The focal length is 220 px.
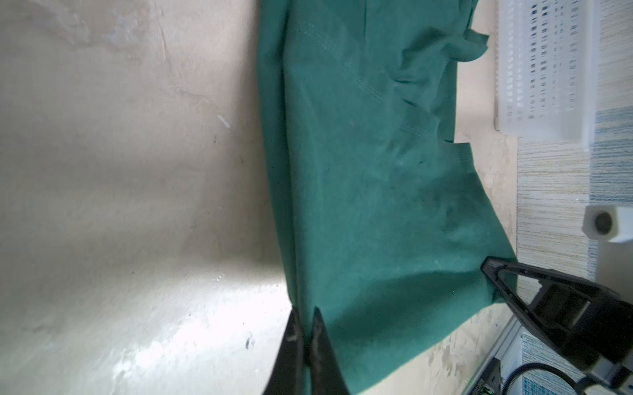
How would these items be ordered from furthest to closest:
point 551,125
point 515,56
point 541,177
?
point 541,177, point 515,56, point 551,125

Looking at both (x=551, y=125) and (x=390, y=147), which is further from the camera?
(x=551, y=125)

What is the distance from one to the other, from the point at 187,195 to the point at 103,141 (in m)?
0.042

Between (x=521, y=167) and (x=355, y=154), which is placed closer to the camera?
(x=355, y=154)

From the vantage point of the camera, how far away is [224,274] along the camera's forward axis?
0.135 m

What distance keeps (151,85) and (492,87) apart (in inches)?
20.39

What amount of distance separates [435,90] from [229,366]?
0.299 m

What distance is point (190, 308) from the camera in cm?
12.5

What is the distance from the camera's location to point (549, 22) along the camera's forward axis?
33.3cm

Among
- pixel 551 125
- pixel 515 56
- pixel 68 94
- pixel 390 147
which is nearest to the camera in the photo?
pixel 68 94

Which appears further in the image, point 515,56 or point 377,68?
point 515,56

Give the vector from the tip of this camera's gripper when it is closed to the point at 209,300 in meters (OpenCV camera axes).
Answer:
(-0.056, 0.010, 0.037)

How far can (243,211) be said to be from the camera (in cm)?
14.1

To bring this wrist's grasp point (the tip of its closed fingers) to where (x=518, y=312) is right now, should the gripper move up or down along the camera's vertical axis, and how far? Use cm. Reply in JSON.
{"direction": "down", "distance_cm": 6.2}

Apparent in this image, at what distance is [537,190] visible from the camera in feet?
1.713

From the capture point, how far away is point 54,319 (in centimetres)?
9.5

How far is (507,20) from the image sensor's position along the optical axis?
38.0 cm

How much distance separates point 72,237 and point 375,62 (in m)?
0.217

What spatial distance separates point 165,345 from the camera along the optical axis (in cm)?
11.9

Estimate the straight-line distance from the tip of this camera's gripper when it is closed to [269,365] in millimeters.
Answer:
90

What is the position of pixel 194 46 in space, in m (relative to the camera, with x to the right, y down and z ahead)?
(-0.062, -0.076, 0.123)

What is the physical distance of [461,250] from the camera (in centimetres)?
22.3

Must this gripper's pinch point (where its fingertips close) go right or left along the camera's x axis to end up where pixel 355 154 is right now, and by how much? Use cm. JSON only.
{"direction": "right", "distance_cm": 3.8}

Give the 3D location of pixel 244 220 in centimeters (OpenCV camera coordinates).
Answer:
(-3.9, 1.7, 14.1)

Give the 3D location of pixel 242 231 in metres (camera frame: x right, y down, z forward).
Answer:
(-0.040, 0.024, 0.141)

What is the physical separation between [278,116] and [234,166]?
4.0 centimetres

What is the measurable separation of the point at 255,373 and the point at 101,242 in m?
0.119
